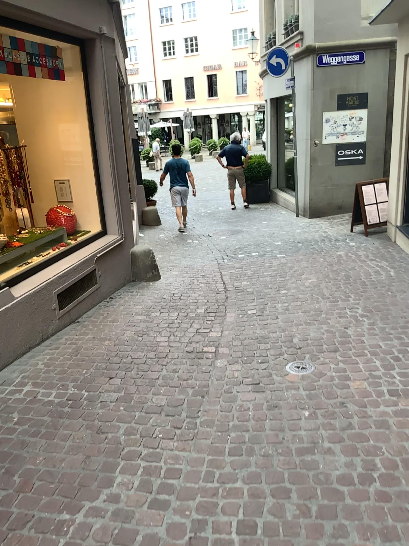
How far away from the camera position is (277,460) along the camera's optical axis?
2.33m

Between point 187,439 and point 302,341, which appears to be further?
point 302,341

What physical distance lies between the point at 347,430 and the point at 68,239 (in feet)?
11.4

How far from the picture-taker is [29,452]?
8.14ft

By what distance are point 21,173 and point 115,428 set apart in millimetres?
3125

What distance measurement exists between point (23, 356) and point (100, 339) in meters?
0.64

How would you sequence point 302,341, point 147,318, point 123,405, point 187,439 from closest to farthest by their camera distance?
point 187,439, point 123,405, point 302,341, point 147,318

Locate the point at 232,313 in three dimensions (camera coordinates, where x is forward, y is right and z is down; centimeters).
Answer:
(450, 28, 46)

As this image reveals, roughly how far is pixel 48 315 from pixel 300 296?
2502 mm

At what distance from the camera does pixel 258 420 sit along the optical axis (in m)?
2.70

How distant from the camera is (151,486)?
221 cm

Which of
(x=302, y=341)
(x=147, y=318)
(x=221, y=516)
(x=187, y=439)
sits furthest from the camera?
(x=147, y=318)

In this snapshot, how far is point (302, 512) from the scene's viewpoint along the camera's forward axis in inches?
78.5

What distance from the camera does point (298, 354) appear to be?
3543 mm

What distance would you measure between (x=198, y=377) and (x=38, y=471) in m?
1.26

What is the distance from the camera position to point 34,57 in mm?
3932

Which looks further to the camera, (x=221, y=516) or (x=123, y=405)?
(x=123, y=405)

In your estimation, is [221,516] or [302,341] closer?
[221,516]

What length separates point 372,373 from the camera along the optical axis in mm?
3129

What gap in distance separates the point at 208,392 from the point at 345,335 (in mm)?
1409

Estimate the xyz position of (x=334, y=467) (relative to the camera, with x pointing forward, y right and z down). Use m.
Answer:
(2.26, 0.65, 0.99)

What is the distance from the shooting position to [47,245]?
4.60 metres

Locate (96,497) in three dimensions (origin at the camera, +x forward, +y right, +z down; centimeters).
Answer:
(215, -51, 109)
